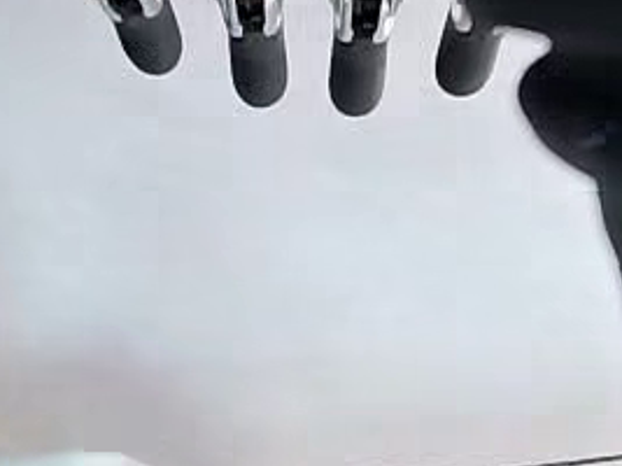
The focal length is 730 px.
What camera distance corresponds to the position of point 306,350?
93.2cm

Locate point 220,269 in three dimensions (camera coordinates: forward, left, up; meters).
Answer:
(0.950, 0.117, -0.047)

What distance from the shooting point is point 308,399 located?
3.001 feet

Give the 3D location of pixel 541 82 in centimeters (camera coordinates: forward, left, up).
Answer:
(7.9, -2.5, 1.7)

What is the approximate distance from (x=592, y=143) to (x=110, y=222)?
922mm

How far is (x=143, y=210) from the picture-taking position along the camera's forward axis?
961 millimetres

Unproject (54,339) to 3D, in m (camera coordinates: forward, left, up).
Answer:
(0.901, 0.311, -0.128)

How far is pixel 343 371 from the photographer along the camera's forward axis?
930 mm

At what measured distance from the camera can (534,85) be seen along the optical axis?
0.265ft

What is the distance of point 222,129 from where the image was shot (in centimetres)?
100.8

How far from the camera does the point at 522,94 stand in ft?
0.284

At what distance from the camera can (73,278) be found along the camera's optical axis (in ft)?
3.031

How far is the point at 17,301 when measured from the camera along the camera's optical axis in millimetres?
907
